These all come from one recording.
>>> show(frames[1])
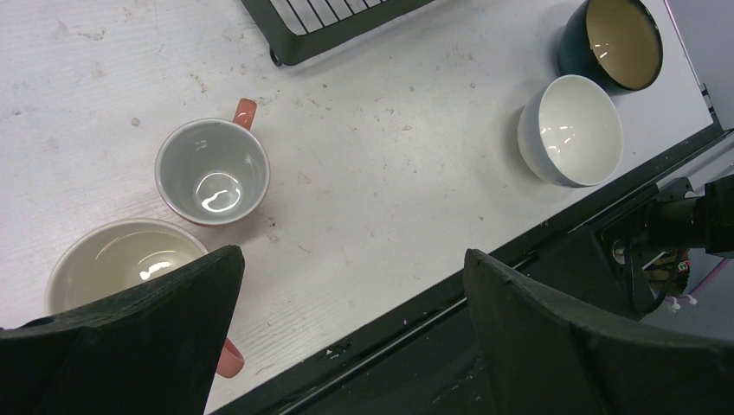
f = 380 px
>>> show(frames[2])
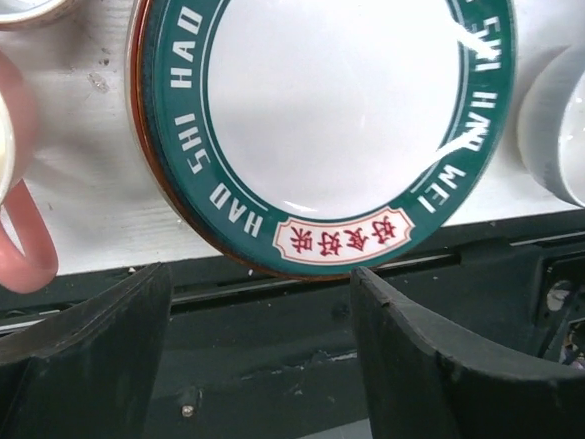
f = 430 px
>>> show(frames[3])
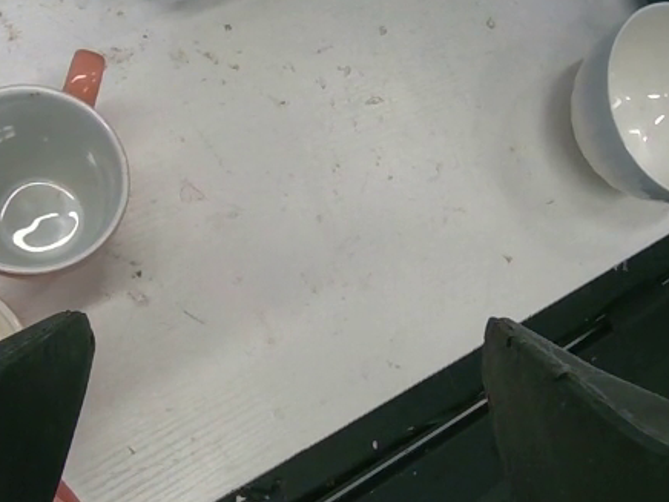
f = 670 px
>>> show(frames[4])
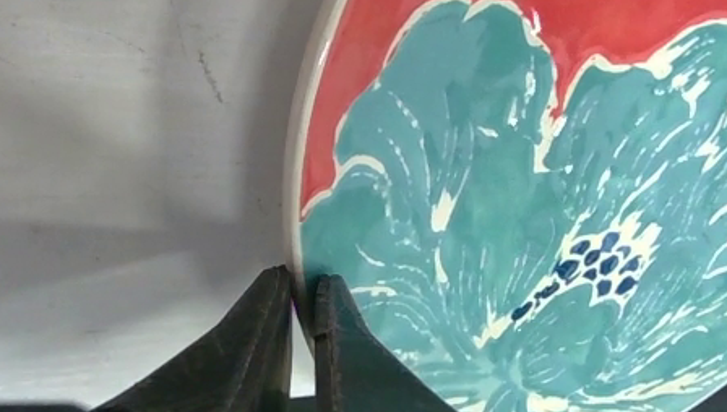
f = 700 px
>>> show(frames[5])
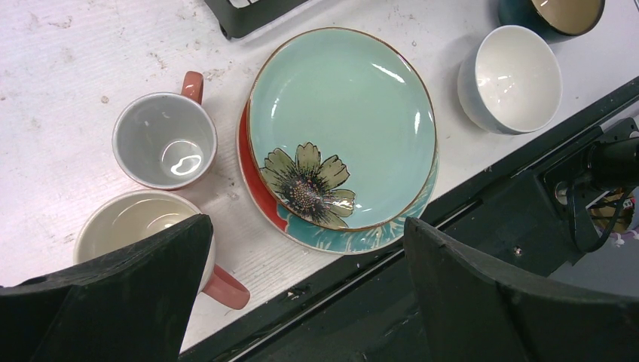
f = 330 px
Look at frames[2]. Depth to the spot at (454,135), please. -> The picture puts the spot at (454,135) at a depth of 26.6 cm.
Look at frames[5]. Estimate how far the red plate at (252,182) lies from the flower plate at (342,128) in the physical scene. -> Straight-line distance, the flower plate at (342,128) to the red plate at (252,182): 10.9 cm.
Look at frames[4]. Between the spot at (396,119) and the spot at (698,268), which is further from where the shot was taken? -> Between the spot at (698,268) and the spot at (396,119), the one lying at greater depth is the spot at (698,268).
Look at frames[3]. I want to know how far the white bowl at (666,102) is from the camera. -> The picture puts the white bowl at (666,102) at a depth of 43.5 cm.
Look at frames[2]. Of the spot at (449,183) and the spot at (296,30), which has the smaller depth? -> The spot at (449,183) and the spot at (296,30) differ in depth, and the closer of them is the spot at (296,30).
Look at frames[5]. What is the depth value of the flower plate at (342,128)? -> The estimated depth of the flower plate at (342,128) from the camera is 33.6 cm.
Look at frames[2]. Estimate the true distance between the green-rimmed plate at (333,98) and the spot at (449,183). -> The distance separating the green-rimmed plate at (333,98) and the spot at (449,183) is roughly 9.0 cm.
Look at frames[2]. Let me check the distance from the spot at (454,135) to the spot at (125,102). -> From the spot at (454,135) to the spot at (125,102) it is 19.3 cm.
